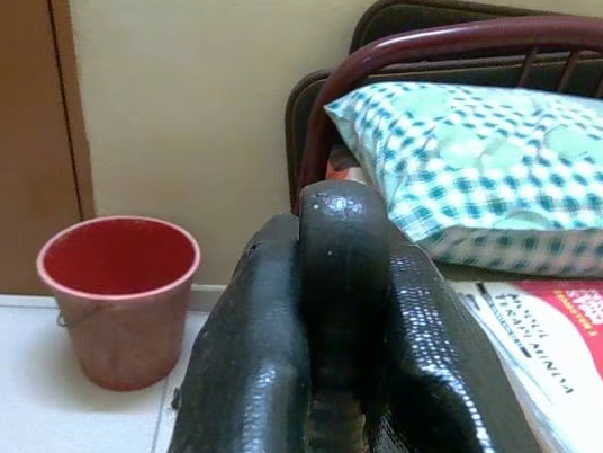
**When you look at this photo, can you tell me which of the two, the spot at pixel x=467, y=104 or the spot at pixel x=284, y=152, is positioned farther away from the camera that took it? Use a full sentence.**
Of the spot at pixel x=467, y=104 and the spot at pixel x=284, y=152, the camera is farther from the spot at pixel x=284, y=152.

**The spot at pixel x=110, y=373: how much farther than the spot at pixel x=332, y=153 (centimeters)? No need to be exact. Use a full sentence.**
Compared with the spot at pixel x=332, y=153, the spot at pixel x=110, y=373 is farther from the lens by 14 centimetres.

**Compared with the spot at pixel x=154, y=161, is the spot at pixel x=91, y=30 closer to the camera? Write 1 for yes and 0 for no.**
1

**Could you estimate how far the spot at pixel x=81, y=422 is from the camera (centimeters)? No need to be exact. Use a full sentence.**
Relative to the camera, the spot at pixel x=81, y=422 sits at a depth of 90 centimetres.

